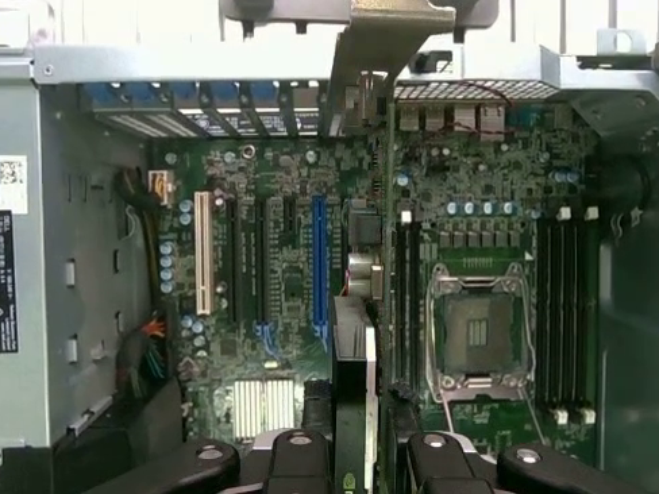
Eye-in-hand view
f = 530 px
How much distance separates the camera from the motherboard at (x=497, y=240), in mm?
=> About 386 mm
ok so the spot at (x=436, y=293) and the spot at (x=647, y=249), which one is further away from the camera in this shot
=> The spot at (x=436, y=293)
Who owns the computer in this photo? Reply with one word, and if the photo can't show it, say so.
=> Unknown
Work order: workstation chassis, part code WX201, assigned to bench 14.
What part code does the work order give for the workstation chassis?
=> The work order gives the part code WX201.
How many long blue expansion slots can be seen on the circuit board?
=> There is one long blue expansion slot.
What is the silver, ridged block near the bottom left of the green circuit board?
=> A heat sink
